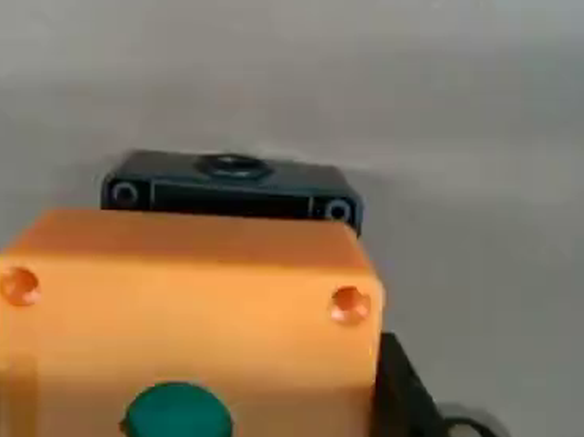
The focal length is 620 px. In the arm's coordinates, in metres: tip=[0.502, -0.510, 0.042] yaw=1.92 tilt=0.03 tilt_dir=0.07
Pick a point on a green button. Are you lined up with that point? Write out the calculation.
Green button: at (177, 420)
Where the gripper would land: (188, 341)
Offset right in the picture ≈ 0.001 m
Offset up in the picture ≈ 0.004 m
Picture right, in the arm's axes = (cos(yaw), sin(yaw)) = (cos(1.92), sin(1.92)) = (-0.342, 0.940)
Picture up, in the arm's axes = (-sin(yaw), cos(yaw)) = (-0.940, -0.342)
Move = offset right * picture right + offset up * picture up = 0.001 * (-0.342, 0.940) + 0.004 * (-0.940, -0.342) = (-0.004, 0.000) m
New position = tip + move = (0.502, -0.510) + (-0.004, 0.000) = (0.498, -0.510) m
Length of the move = sqrt((-0.004)^2 + 0.000^2) = 0.004 m
Lined up (within 0.02 m)? 0.004 < 0.02, so yes
